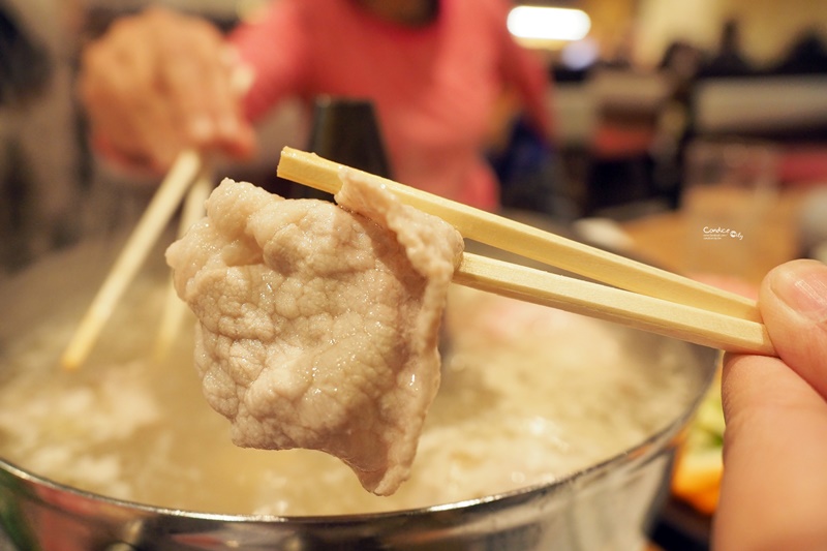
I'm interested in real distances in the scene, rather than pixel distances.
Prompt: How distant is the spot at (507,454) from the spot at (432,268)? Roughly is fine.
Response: 5 inches

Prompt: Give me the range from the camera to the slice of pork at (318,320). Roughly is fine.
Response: 8 inches

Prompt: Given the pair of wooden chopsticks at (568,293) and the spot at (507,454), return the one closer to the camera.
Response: the pair of wooden chopsticks at (568,293)

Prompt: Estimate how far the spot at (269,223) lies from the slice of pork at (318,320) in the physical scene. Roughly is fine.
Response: 1 inch

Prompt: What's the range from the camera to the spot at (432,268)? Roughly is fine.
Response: 8 inches

